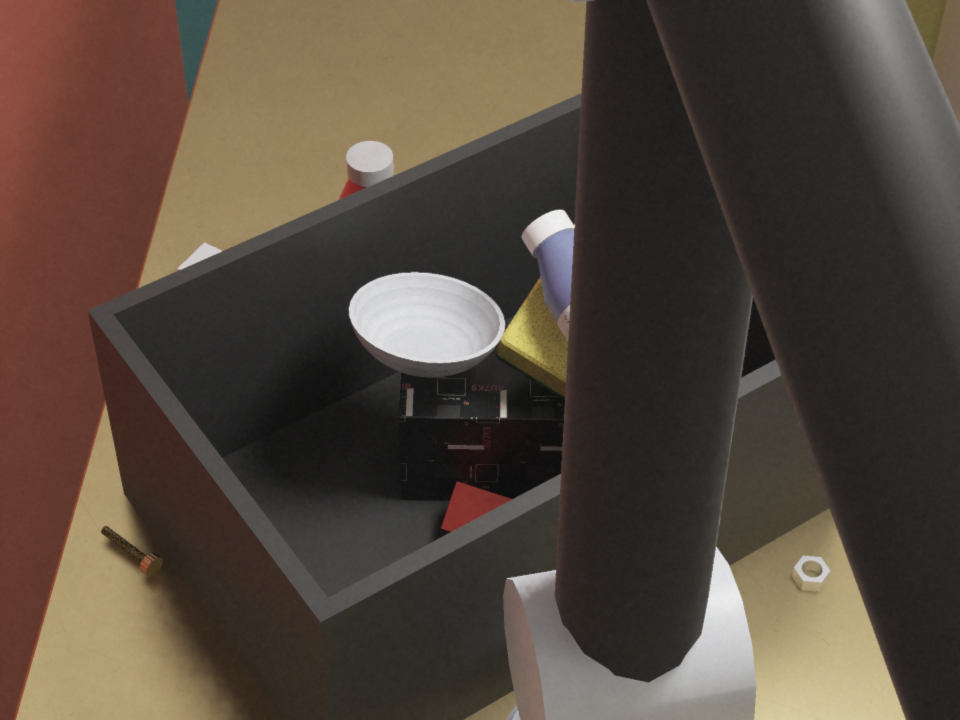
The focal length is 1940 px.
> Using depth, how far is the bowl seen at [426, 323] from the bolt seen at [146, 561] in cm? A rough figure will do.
The distance is about 23 cm.
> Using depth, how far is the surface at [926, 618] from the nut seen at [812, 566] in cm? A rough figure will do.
The distance is about 70 cm.
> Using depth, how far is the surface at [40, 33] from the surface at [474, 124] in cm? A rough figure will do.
The distance is about 69 cm.
